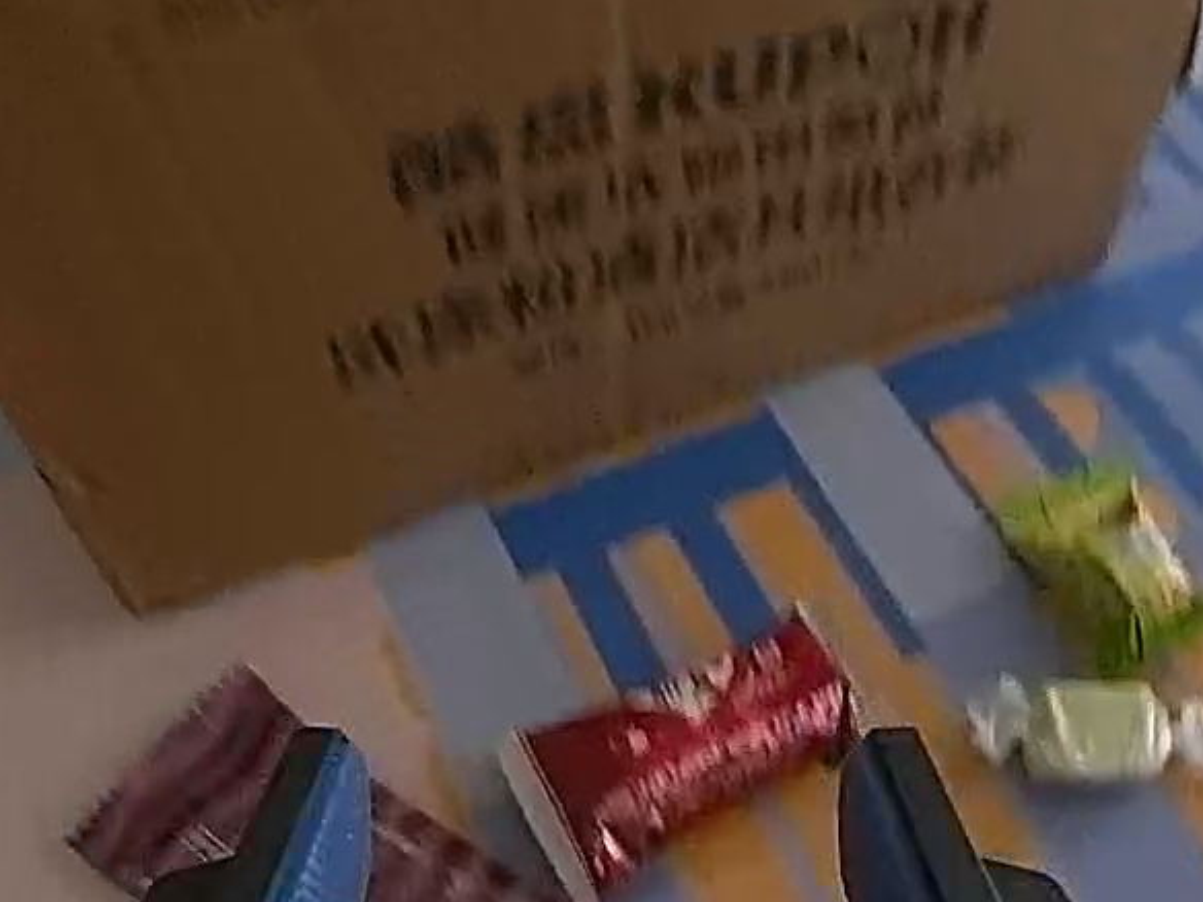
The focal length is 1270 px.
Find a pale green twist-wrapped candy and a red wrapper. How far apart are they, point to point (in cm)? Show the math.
Pale green twist-wrapped candy: at (1092, 734), depth ≈ 20.3 cm
Red wrapper: at (693, 750), depth ≈ 19.7 cm
Gap in the image plane ≈ 7.0 cm
Depth gap = 20.3 − 19.7 = 0.6 cm
Straight-line distance = √(gap in the image plane² + depth gap²) = √(7.0² + 0.6²) = 7.0 cm
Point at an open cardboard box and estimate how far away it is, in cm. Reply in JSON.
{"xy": [538, 29], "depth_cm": 16.6}
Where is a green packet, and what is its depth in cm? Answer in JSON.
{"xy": [1105, 573], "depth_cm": 21.8}
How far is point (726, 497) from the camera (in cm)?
25.0
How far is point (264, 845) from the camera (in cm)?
9.8
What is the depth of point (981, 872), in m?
0.09
